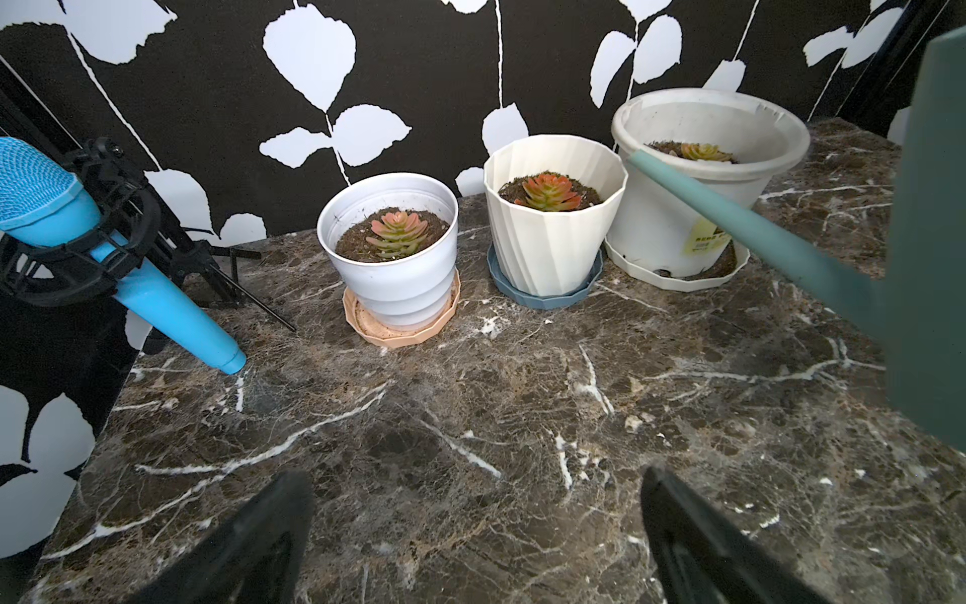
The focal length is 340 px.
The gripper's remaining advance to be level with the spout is 11 cm.
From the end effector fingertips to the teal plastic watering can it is 24 cm.
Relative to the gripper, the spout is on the right.
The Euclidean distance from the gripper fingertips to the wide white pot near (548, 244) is 25 cm.
